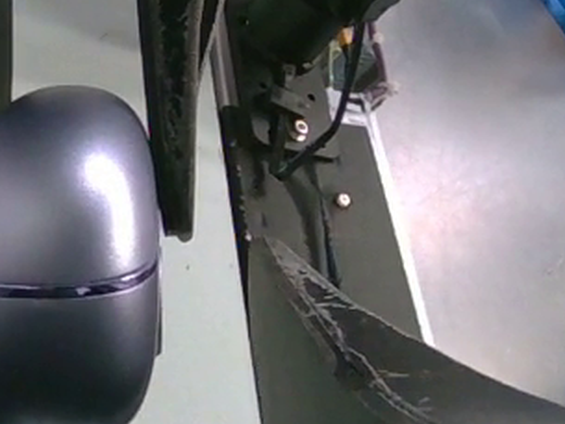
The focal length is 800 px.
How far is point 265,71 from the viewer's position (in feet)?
1.82

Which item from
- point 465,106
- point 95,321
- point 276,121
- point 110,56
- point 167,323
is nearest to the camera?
point 95,321

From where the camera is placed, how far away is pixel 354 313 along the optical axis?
11.2 centimetres

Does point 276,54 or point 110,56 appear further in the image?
point 276,54

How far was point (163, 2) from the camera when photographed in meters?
0.11

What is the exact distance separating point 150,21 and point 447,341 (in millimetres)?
454

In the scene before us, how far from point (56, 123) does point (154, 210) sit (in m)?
0.02

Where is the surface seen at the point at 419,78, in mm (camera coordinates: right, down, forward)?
(107, -109, 669)

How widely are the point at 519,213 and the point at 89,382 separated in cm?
59.2

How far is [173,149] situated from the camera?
0.12 m

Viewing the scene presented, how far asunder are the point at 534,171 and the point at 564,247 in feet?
0.22

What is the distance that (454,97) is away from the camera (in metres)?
0.69

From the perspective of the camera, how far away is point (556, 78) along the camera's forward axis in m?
0.79

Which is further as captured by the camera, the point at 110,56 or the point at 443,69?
the point at 443,69

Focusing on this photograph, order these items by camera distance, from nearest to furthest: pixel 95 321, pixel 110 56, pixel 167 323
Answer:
pixel 95 321
pixel 167 323
pixel 110 56

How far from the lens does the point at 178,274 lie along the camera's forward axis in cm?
45.1

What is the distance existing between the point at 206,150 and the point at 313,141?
73mm

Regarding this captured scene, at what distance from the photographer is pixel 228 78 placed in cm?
54.6

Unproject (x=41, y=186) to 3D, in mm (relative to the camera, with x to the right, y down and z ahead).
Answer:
(-29, -3, 93)

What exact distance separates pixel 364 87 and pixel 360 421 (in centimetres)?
55.9

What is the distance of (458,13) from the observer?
754 millimetres

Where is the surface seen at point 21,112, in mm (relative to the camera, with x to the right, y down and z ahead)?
(-35, -13, 102)

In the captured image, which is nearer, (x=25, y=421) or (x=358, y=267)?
(x=25, y=421)
